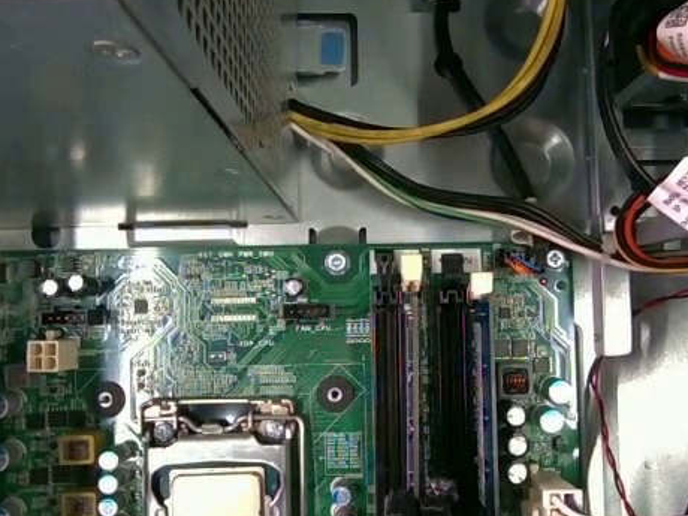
> From where this photo was taken, how far away is the narrow strip at column 412, row 371 in cm?
18.7
> Is the surface at column 78, row 178 nearer the camera than the surface at column 63, row 503, or is it the reverse?
surface at column 78, row 178
> How far is the surface at column 337, row 266 away from the narrow strip at column 412, row 371 in cm?
4.2
